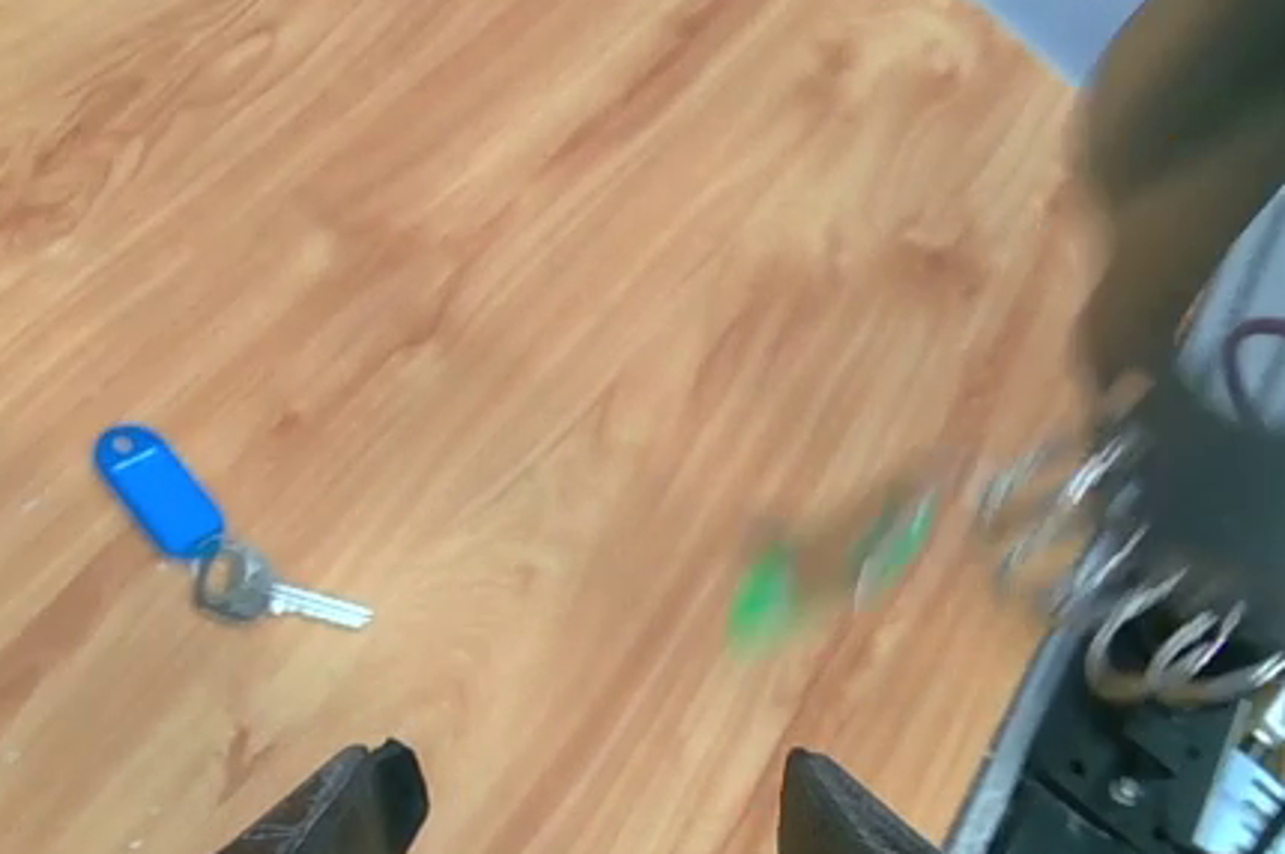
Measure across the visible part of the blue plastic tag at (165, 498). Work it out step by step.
Actual size ≈ 4.8 cm
Endpoints: (109, 428), (208, 552)
Size in the image = √((208 - 109)² + (552 - 428)²) = 159 px
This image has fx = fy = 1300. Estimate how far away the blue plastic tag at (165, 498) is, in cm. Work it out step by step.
Depth = focal length × actual size / size in the image = 1300 × 4.8 / 159 = 39.2 cm
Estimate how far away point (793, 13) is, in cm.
56.5
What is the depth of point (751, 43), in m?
0.549
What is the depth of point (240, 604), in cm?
38.3
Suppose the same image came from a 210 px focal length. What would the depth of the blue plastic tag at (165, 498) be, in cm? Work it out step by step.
Depth = focal length × actual size / size in the image = 210 × 4.8 / 159 = 6.3 cm
